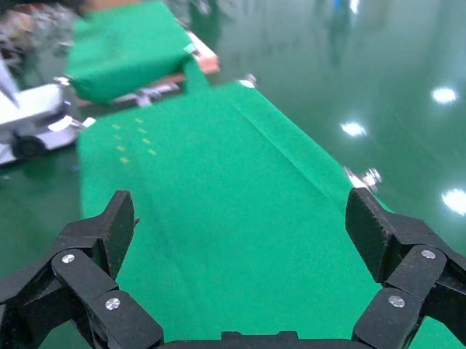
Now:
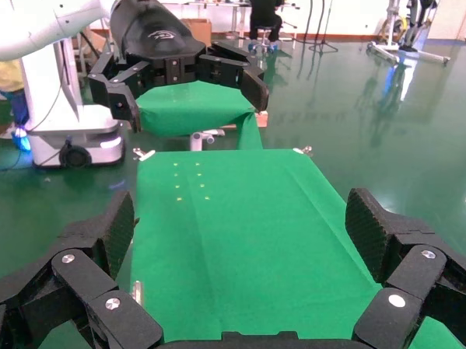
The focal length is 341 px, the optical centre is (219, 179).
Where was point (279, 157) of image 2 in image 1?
[225, 95]
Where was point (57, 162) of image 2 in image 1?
[11, 157]
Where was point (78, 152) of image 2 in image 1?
[30, 142]
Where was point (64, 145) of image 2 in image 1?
[13, 138]
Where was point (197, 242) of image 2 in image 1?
[148, 200]
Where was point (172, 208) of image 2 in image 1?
[118, 173]
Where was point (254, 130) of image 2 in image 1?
[198, 73]
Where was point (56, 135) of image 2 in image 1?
[0, 130]
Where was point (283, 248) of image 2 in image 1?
[237, 185]
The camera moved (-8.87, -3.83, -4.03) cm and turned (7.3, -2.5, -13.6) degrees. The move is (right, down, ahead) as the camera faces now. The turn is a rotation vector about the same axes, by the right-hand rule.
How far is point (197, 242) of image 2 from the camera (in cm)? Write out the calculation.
Same point in image 1: (148, 200)
Lens distortion: small
With the camera's turn undone = (148, 200) rotated by (-7.3, 2.5, 13.6) degrees = (154, 228)
Parallax in x = 154 - 197 = -43 px
Pixels from centre = 154 - 219 = -65 px
Depth = (focal length * move right - pixels from centre * move ahead) / parallax = (341 * (-8.87) - (-65) * (-4.03)) / (-43) = (-3024.67 - 261.95) / (-43) = -3286.62 / (-43) = 76.4 cm
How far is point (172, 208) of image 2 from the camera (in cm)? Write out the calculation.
Same point in image 1: (118, 173)
Lens distortion: small
With the camera's turn undone = (118, 173) rotated by (-7.3, 2.5, 13.6) degrees = (133, 194)
Parallax in x = 133 - 172 = -39 px
Pixels from centre = 133 - 219 = -86 px
Depth = (focal length * move right - pixels from centre * move ahead) / parallax = (341 * (-8.87) - (-86) * (-4.03)) / (-39) = (-3024.67 - 346.58) / (-39) = -3371.25 / (-39) = 86.4 cm
